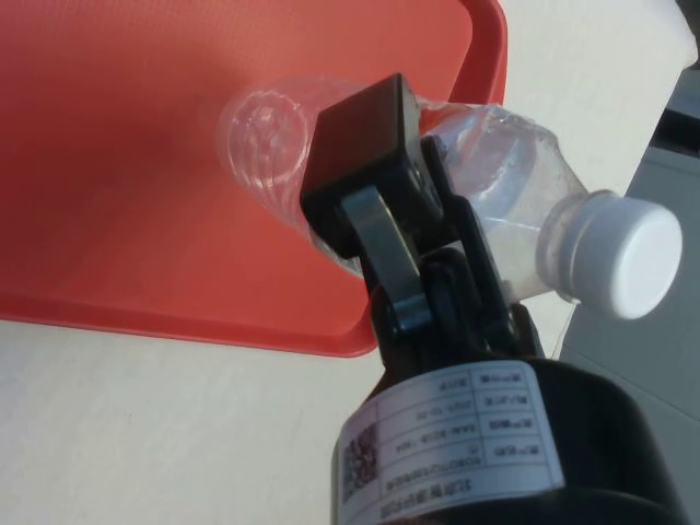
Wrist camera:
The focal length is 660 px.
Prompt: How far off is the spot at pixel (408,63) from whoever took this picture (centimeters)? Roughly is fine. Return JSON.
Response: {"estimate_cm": 42}

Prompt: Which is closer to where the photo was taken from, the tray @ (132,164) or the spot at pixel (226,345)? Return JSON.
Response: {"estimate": "tray @ (132,164)"}

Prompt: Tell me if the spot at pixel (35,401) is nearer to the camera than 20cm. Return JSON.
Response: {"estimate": false}

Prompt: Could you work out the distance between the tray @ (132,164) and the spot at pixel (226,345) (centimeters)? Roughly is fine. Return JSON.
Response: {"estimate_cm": 13}

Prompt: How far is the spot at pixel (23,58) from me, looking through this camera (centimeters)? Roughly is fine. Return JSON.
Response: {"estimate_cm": 30}

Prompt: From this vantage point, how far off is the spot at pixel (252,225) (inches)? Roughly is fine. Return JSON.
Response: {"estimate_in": 16}

